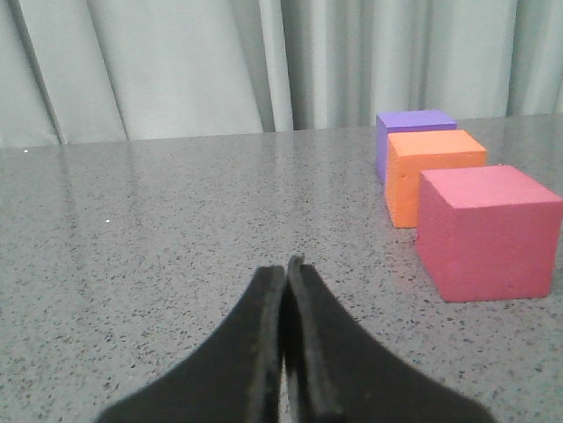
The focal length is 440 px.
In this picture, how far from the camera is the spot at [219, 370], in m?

0.070 metres

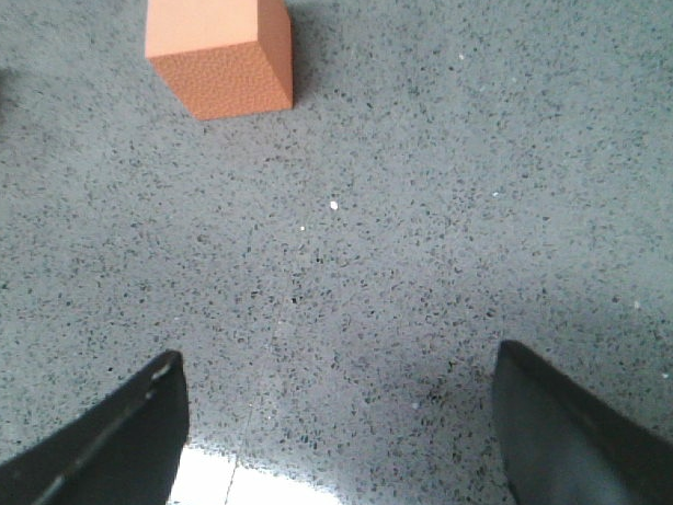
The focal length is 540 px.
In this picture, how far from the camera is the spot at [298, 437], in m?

0.257 metres

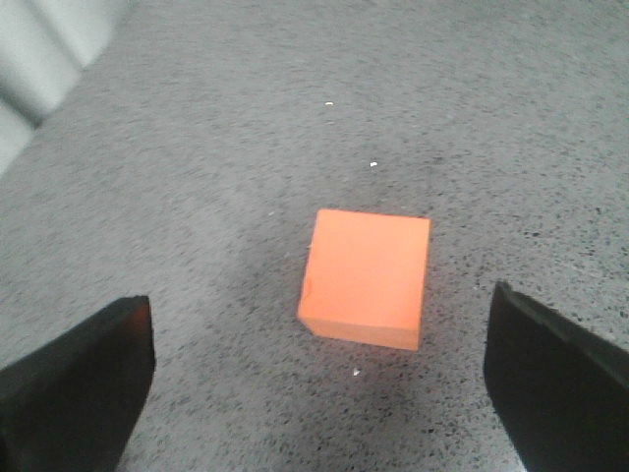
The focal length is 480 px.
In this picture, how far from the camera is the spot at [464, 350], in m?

0.279 metres

